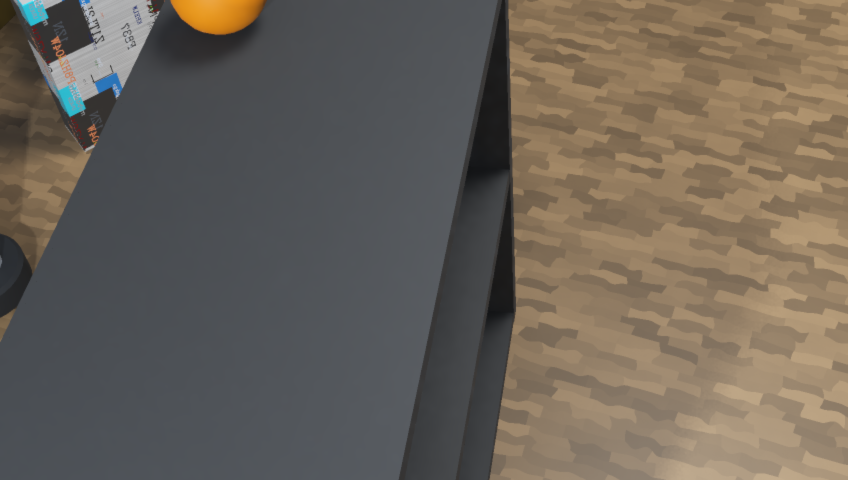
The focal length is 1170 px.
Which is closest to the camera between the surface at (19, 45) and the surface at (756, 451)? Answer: surface at (756, 451)
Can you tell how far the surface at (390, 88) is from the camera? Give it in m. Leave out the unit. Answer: 0.73
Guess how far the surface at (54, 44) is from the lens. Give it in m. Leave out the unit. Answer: 1.19
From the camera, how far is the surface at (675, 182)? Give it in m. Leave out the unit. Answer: 1.21
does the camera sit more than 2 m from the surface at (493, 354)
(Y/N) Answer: N
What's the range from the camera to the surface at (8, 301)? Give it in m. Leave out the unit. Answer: 1.15
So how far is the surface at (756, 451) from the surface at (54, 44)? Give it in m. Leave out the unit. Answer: 0.79
